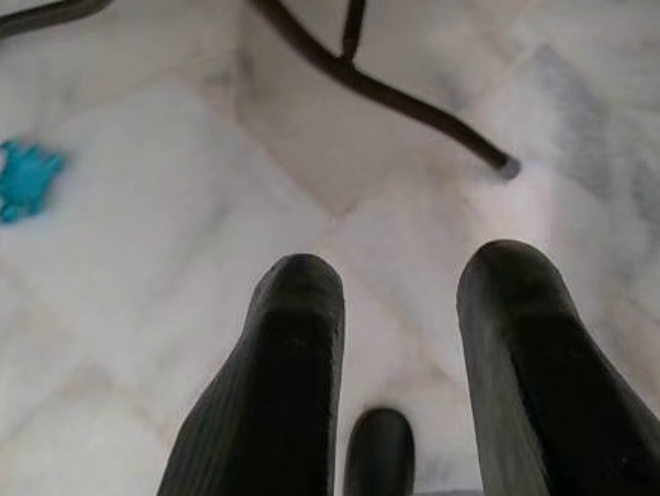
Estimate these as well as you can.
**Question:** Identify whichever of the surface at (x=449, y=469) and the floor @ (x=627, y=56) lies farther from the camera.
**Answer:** The floor @ (x=627, y=56) is the more distant one.

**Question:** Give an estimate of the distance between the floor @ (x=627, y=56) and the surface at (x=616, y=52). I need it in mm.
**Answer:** I'd say 15 mm.

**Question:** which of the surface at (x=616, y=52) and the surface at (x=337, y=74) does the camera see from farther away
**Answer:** the surface at (x=616, y=52)

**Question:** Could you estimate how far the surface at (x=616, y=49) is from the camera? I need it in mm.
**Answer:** It's roughly 776 mm from the lens.

